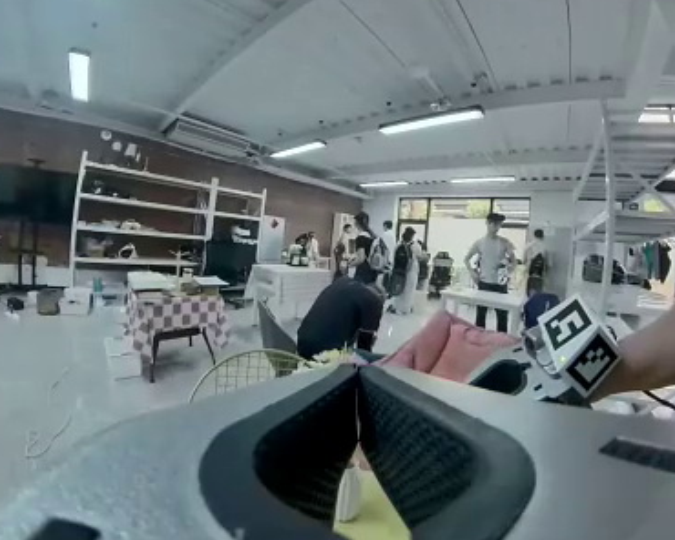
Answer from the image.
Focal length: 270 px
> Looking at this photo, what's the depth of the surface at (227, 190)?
roughly 4.33 meters
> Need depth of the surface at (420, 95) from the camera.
roughly 2.64 meters
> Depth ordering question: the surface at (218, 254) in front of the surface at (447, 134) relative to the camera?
no
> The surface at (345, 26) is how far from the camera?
roughly 1.69 meters
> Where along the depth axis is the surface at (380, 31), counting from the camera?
roughly 1.71 meters
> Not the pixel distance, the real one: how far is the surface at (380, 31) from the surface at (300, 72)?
roughly 1.05 meters
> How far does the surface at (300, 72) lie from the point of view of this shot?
roughly 2.43 meters
